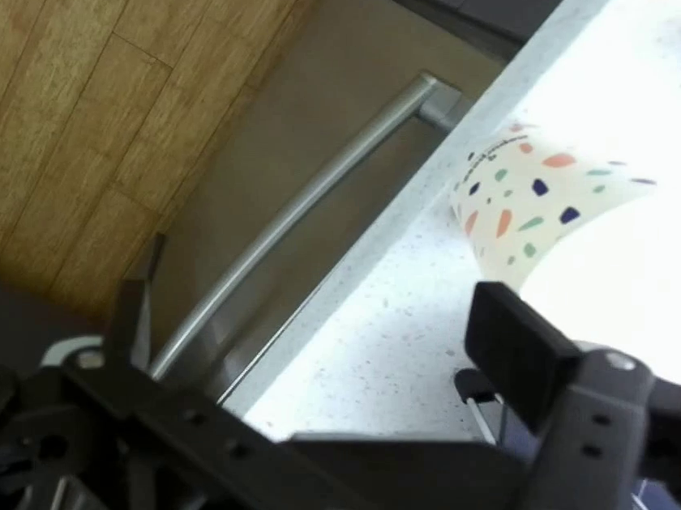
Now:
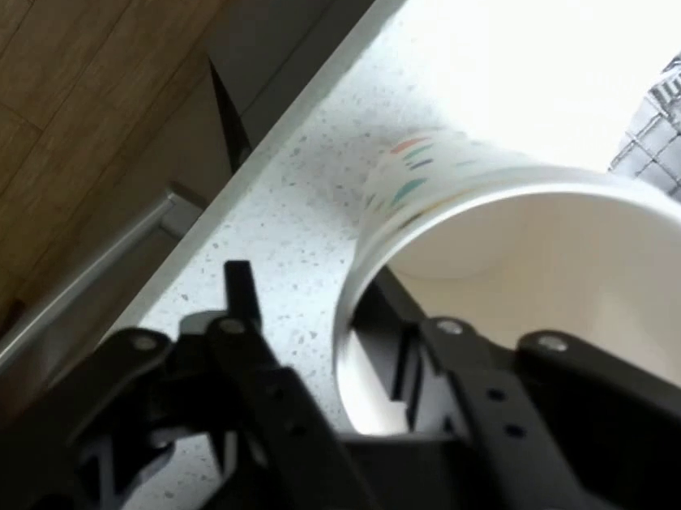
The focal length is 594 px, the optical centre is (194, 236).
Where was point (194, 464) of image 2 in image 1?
hidden
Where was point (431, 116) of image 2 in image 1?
out of view
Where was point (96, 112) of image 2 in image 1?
[223, 43]
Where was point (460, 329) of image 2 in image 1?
on the gripper
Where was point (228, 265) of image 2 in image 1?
moved
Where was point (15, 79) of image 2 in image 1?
[145, 19]
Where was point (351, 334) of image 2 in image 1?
moved
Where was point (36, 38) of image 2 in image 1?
out of view
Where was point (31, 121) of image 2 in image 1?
[161, 59]
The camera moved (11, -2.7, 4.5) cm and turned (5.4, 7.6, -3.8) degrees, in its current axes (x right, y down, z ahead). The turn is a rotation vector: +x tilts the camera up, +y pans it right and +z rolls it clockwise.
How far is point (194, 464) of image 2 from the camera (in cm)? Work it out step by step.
Same point in image 1: hidden, so can't triangulate
Depth by eye ≈ 30.2 cm
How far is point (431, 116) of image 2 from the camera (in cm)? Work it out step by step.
Same point in image 1: out of view, so can't triangulate
Depth by eye ≈ 23.8 cm
